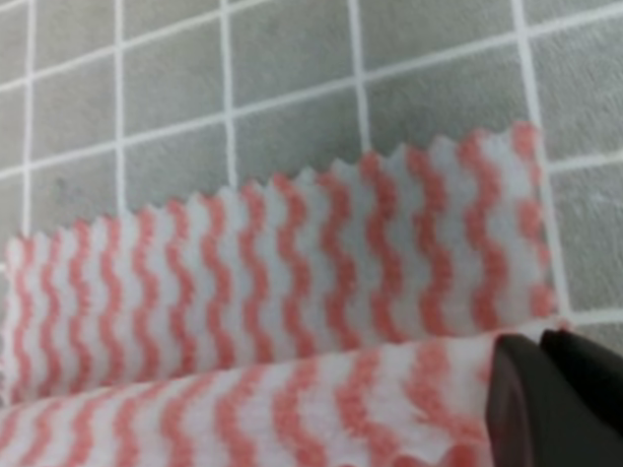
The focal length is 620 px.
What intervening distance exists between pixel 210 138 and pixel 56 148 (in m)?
0.072

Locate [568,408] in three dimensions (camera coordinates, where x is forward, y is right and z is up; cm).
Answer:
(7.9, 3.2, -2.2)

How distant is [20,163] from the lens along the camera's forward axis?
0.249m

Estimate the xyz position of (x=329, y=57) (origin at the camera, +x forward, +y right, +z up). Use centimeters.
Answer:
(20.0, 0.6, 5.6)

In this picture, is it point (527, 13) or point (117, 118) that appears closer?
point (527, 13)

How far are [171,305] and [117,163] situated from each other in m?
0.060

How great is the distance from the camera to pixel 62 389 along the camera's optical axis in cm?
21.7

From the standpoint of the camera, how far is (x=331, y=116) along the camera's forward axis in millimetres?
195

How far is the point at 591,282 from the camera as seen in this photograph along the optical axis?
156 millimetres

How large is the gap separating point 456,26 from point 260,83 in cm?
6.5

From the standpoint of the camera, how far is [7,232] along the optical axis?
245 millimetres

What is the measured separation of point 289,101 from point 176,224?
57 mm

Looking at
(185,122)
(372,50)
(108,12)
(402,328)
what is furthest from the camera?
(108,12)

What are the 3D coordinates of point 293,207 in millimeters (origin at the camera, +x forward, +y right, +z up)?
(194, -6, 8)

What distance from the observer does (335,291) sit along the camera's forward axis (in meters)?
0.183

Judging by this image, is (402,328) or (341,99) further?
(341,99)

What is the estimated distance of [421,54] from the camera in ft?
0.613

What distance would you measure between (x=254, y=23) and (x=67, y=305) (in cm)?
12.1

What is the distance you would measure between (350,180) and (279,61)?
0.050m

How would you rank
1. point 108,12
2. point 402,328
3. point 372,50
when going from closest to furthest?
point 402,328, point 372,50, point 108,12

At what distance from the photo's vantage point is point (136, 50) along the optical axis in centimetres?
23.5

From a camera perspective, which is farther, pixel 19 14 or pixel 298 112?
pixel 19 14

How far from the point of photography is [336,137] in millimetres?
193
